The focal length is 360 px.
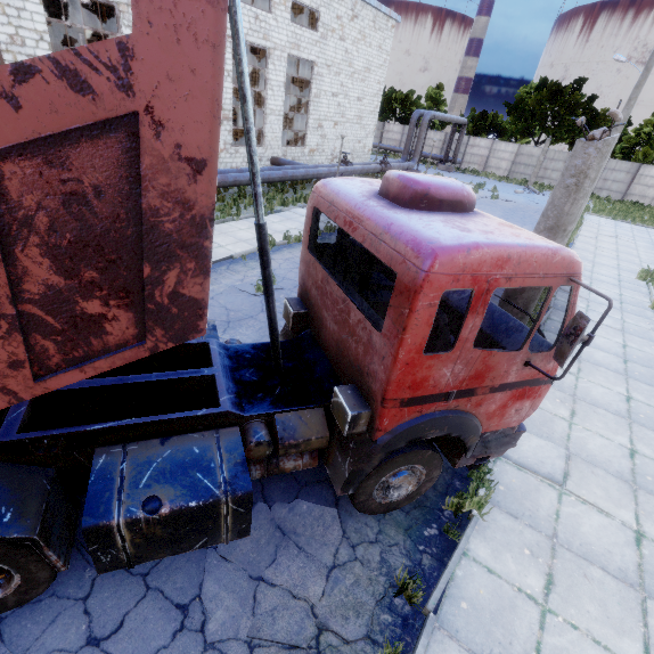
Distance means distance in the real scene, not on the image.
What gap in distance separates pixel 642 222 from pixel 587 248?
1425 cm

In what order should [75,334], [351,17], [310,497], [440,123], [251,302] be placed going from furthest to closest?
[440,123] → [351,17] → [251,302] → [310,497] → [75,334]

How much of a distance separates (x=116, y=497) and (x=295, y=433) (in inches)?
71.1

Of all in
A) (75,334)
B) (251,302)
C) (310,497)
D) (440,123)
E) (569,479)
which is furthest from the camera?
(440,123)

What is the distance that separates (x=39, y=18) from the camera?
12871 mm

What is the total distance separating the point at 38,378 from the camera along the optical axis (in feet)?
6.86

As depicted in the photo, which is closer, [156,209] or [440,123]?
[156,209]

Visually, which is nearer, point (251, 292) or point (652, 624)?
point (652, 624)

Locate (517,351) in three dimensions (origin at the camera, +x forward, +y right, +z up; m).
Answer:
(3.78, 1.92, -0.26)

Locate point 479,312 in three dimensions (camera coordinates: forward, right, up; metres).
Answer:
(3.26, 1.32, 0.12)

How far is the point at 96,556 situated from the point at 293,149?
2759cm

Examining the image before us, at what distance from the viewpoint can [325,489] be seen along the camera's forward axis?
511 cm

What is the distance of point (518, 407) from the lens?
4401mm

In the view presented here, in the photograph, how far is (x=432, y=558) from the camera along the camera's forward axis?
451 centimetres

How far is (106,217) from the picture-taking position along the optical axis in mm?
1798

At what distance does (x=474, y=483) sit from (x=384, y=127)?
54779 millimetres

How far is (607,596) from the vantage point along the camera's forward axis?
4480 millimetres

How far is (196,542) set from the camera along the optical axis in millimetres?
3375

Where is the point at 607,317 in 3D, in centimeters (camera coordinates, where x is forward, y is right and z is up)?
(1210, 896, 29)

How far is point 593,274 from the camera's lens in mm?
16180

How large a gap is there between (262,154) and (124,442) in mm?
24203

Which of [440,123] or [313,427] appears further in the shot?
[440,123]

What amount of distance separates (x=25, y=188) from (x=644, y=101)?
11342 cm
